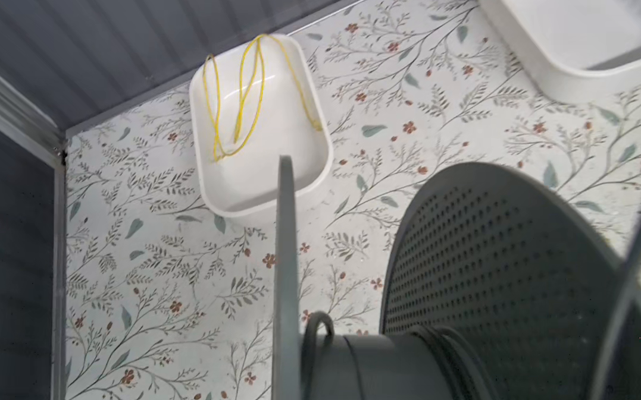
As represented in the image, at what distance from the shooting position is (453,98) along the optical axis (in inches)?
20.67

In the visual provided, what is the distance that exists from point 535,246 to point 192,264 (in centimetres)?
45.0

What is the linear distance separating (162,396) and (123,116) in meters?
0.419

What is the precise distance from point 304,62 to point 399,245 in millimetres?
369

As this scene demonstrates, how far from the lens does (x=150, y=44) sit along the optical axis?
0.616 m

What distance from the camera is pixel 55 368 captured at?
1.658ft

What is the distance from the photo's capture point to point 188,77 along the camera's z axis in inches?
26.03

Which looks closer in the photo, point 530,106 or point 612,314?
point 612,314

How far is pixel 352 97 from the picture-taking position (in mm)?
558

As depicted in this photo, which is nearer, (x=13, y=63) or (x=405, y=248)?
(x=405, y=248)

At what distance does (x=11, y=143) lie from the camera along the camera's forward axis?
1.940 ft

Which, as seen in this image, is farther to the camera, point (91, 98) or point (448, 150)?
point (91, 98)

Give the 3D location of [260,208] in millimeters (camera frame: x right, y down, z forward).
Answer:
(-67, 9, 438)

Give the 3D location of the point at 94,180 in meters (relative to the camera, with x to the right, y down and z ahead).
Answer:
(-0.350, -0.028, 0.588)

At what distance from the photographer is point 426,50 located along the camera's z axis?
565 mm

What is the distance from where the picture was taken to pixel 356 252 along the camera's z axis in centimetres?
46.5

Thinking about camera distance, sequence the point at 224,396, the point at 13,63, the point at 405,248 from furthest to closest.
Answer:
the point at 13,63
the point at 224,396
the point at 405,248

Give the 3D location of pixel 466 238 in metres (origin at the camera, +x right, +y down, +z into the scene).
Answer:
(0.049, 0.012, 0.140)

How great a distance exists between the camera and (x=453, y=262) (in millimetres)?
147

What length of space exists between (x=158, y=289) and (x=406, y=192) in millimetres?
325

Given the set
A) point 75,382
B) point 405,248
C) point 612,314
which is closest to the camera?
point 612,314

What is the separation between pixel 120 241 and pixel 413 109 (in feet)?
1.406

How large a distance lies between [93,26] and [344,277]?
495 mm
